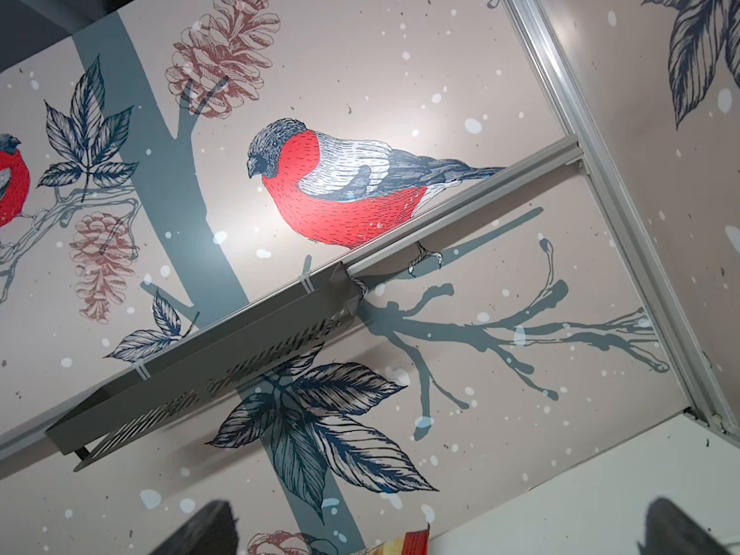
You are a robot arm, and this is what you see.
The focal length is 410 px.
<question>What's the depth of point (424, 111) in this frame, in millimeters?</question>
<answer>659 mm</answer>
<question>please estimate depth for point (699, 542)
(Unit: millimeters)</question>
<answer>67 mm</answer>
<question>So how far away from us is point (200, 530) in this picture, in millimeters?</question>
<answer>87 mm</answer>
<question>What's the camera depth reading for point (528, 344), in millimeters?</question>
<answer>627 mm</answer>
<question>So how far away from us is point (680, 383) in this picture, in millimeters?</question>
<answer>572 mm</answer>
<question>Please estimate how far point (699, 542) lies from point (528, 344). (Unit: millimeters)</question>
<answer>594 mm</answer>
<question>Where along the depth axis is point (514, 95), counting from the camera, in millimeters?</question>
<answer>626 mm</answer>
<question>Based on this photo, what's the distance between point (424, 111) and point (200, 530), in millimeters?</question>
<answer>656 mm</answer>
